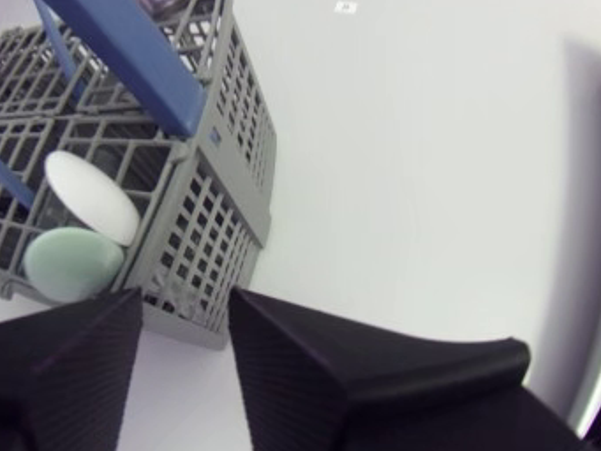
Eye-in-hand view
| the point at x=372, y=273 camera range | 22.0 centimeters. |
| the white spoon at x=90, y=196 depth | 9.9 centimeters. |
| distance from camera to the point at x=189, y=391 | 20.7 centimeters. |
